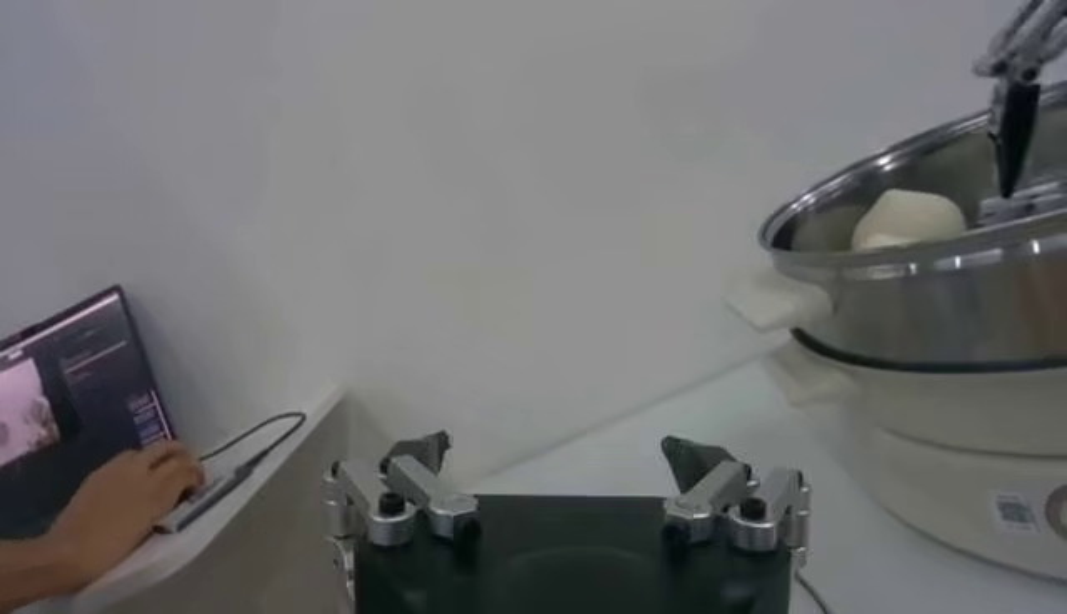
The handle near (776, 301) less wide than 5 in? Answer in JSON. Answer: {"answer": true}
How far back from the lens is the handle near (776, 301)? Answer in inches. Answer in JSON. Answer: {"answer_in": 14.4}
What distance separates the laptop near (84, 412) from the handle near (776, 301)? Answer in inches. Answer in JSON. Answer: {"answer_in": 33.6}
